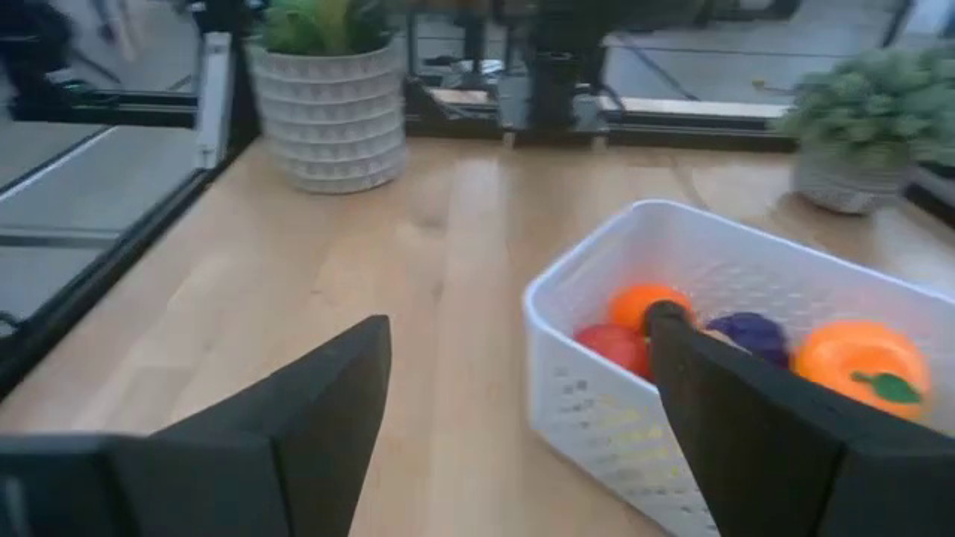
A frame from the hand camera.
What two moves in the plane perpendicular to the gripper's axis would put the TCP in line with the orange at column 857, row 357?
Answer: Right by 17.0 centimetres, then down by 6.4 centimetres.
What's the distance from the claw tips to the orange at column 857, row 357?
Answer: 20.7 centimetres.
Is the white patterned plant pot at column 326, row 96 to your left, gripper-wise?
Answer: Yes.
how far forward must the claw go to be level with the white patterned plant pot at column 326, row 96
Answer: Roughly 33.6 centimetres.
